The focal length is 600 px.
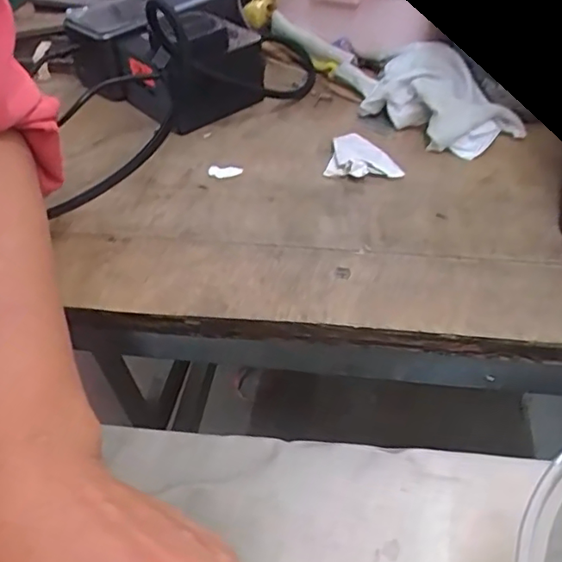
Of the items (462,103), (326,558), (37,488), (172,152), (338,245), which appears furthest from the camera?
(172,152)

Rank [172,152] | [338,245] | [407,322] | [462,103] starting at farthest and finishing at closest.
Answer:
[172,152] > [462,103] > [338,245] > [407,322]

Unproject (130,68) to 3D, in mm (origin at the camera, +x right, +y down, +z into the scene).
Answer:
(-99, -140, 395)

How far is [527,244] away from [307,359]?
0.126m

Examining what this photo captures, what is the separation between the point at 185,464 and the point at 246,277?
9.2cm

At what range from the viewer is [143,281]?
289mm

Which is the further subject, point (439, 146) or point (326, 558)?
point (439, 146)

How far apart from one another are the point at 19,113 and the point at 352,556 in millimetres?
222

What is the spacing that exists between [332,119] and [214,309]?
19.0cm

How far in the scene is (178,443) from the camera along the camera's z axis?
270 mm

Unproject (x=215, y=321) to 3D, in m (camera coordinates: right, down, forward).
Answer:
(-0.031, 0.019, 0.279)

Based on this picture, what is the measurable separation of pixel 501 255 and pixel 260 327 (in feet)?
0.412

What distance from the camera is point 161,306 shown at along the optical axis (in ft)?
0.926

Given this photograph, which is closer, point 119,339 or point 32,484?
point 32,484

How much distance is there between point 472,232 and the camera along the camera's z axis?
0.312 meters

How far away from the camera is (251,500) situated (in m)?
0.241

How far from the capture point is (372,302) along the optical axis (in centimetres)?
28.0

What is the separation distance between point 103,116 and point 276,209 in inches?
7.95

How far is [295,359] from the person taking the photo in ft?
1.005

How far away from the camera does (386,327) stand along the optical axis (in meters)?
0.268

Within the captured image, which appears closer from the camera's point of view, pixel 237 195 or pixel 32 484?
pixel 32 484

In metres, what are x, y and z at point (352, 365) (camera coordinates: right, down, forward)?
(0.038, 0.044, 0.313)

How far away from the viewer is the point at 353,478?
24.8 centimetres
